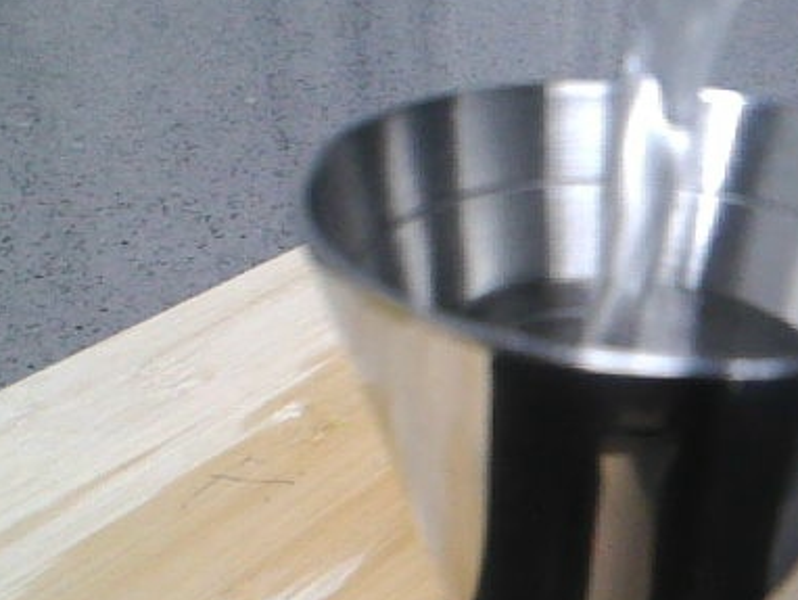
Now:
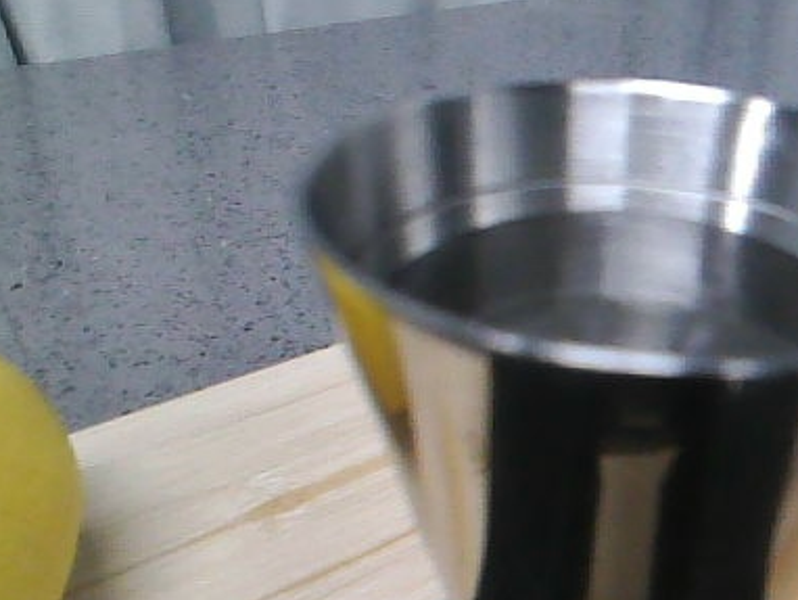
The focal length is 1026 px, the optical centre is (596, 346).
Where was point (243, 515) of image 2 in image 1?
out of view
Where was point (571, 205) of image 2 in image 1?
moved
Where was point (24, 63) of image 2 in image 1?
out of view
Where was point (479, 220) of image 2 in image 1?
moved
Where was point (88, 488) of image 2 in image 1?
out of view
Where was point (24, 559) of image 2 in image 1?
out of view
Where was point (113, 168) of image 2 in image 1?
out of view
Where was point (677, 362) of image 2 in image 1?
moved
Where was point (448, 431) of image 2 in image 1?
moved
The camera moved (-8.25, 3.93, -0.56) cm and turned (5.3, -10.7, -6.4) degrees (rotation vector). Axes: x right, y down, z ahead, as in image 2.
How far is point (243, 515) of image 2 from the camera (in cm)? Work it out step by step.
Match in image 1: out of view, so can't triangulate
Depth by eye ≈ 21.7 cm
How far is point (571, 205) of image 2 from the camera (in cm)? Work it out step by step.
Match in image 1: it moved, so can't triangulate
Depth by eye ≈ 10.3 cm
